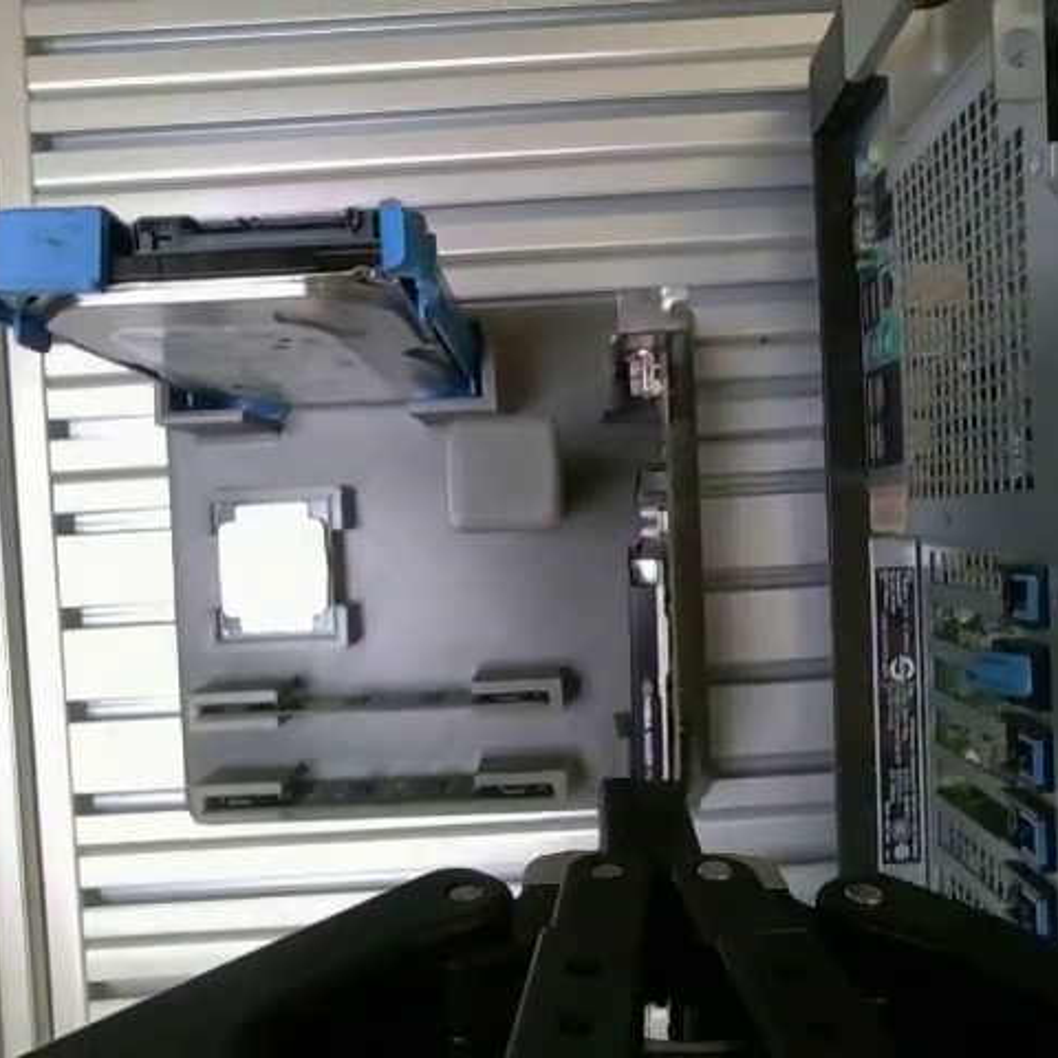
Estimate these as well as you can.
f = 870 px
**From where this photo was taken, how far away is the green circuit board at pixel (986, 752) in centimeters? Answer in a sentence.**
Measured from the camera, the green circuit board at pixel (986, 752) is 28.5 centimeters away.

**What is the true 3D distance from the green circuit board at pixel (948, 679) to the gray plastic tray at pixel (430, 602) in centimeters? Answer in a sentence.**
A string stretched from the green circuit board at pixel (948, 679) to the gray plastic tray at pixel (430, 602) would measure 20.2 centimeters.

